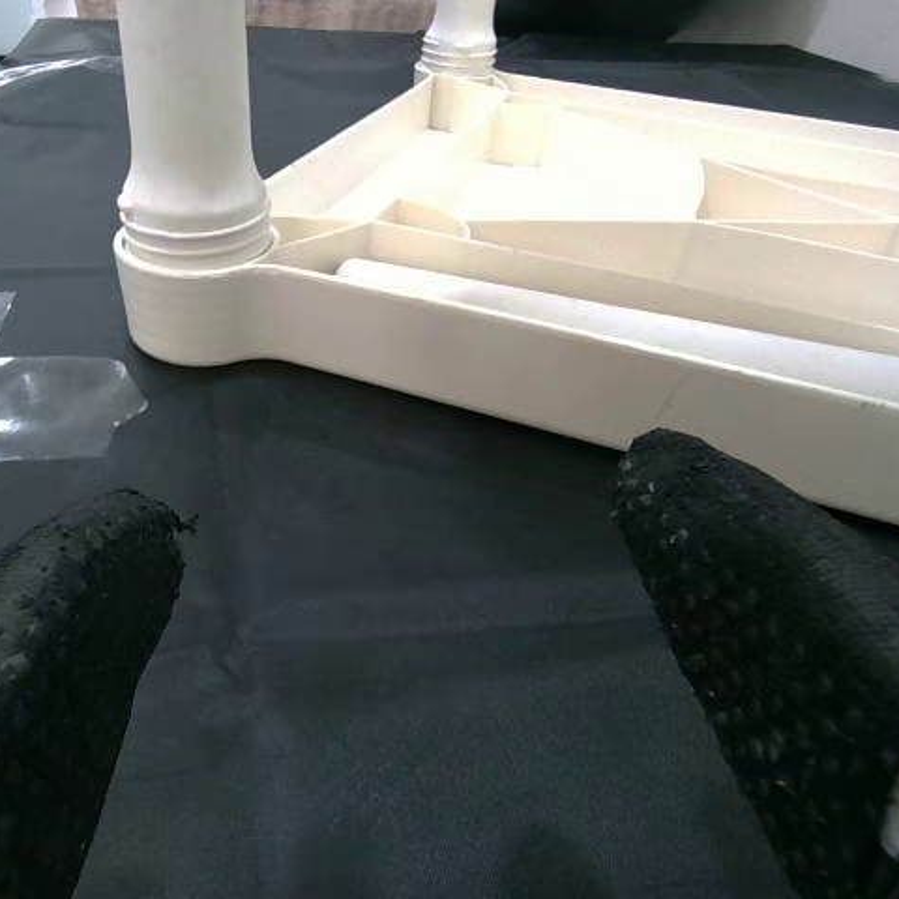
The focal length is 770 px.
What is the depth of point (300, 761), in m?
0.16
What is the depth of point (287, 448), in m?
0.24
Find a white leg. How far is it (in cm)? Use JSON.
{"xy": [457, 42], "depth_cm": 47.1}
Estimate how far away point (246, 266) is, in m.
0.24
